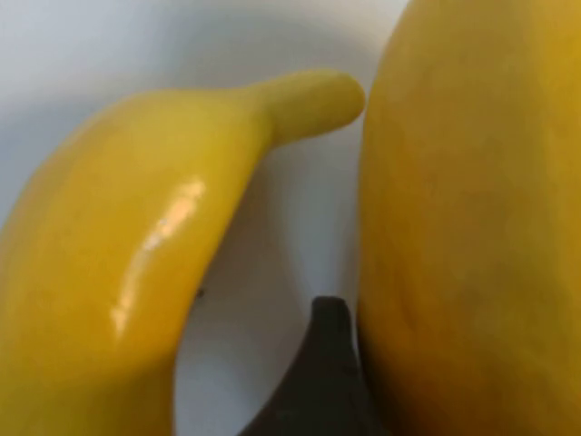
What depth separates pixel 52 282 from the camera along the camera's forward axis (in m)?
0.082

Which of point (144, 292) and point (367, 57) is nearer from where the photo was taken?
point (144, 292)

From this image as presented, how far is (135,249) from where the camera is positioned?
8.5 cm

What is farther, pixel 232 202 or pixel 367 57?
pixel 367 57

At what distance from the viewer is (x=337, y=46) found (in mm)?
134

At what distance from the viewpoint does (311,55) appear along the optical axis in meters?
0.132

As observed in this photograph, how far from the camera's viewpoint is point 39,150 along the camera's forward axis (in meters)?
0.117

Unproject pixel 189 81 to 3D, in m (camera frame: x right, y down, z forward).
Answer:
(-0.022, -0.034, 0.125)

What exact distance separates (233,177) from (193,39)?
0.045 metres

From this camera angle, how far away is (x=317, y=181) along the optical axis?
0.134m

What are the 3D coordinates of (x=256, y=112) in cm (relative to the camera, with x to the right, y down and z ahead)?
(-0.6, -2.2, 10.4)

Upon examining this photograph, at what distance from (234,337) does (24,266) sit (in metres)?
0.057

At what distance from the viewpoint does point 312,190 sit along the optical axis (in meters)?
0.134

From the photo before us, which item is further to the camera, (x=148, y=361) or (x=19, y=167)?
(x=19, y=167)

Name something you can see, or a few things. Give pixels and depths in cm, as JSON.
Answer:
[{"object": "banana", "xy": [117, 255], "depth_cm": 8.4}]

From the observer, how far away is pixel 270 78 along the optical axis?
0.130 metres

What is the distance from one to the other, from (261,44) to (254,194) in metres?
0.035
